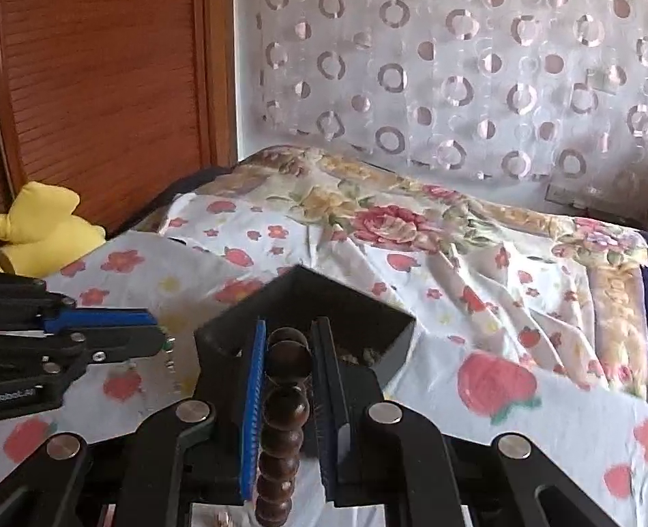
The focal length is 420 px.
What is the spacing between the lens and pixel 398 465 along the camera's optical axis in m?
0.07

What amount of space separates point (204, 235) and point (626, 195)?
1.89 metres

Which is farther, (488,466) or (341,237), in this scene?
(341,237)

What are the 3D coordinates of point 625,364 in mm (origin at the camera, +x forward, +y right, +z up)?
(685, 623, -221)

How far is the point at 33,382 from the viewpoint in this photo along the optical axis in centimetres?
12.8

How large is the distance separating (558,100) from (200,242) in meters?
1.67

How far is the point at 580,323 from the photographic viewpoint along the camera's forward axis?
77.4cm

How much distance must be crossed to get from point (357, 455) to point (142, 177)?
1.21 metres

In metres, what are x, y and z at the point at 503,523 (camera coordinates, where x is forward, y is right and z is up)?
(0.055, 0.030, -0.043)

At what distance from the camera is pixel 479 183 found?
6.474 feet

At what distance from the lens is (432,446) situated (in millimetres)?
67

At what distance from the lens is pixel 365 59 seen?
1.88 m

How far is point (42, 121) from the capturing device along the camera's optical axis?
2.466ft

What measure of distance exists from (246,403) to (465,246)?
41.12 inches

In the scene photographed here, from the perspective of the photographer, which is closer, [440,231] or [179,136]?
[440,231]

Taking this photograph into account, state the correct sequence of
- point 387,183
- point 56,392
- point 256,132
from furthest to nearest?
1. point 256,132
2. point 387,183
3. point 56,392

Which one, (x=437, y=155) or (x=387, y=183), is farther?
(x=437, y=155)

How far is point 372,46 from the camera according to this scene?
1.83 meters

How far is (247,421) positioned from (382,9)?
206.4cm

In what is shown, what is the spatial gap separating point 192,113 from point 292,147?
386mm

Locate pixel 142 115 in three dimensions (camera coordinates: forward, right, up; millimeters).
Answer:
(1043, -505, 408)

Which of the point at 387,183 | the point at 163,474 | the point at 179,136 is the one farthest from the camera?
the point at 387,183

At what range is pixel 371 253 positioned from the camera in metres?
0.99
